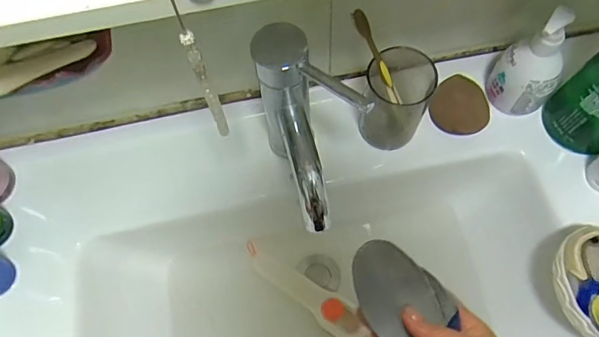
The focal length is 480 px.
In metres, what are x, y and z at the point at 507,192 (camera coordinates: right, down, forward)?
(0.246, 0.029, 0.565)

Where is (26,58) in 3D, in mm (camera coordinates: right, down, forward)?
(-212, -85, 372)

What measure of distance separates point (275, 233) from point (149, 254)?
0.158 m

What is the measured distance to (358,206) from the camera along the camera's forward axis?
0.658 m

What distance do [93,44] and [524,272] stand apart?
0.507 m

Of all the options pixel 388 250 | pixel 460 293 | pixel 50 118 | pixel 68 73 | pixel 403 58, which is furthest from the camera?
pixel 460 293

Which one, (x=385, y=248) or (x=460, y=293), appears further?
(x=460, y=293)

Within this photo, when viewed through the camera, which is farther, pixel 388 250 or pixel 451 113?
pixel 451 113

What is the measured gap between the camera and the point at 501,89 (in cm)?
53.6

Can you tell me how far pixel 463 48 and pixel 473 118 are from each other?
9.9cm

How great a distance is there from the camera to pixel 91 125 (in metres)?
0.564

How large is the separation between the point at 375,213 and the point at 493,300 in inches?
7.09

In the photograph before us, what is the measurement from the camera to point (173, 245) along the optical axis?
59.1cm

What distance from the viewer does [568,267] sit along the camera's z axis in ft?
1.546

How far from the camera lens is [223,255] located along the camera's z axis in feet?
1.995

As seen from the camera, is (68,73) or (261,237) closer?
(68,73)

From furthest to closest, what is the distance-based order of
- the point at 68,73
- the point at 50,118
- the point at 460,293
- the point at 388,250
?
the point at 460,293 → the point at 50,118 → the point at 388,250 → the point at 68,73

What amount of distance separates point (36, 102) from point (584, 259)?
59.3 centimetres

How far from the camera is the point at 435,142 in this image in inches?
24.04

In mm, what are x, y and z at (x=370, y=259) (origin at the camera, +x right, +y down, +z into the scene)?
(62, 79, 414)

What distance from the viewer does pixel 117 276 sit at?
0.545m

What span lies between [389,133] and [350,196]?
14.2 centimetres

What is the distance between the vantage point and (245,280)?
0.601 metres
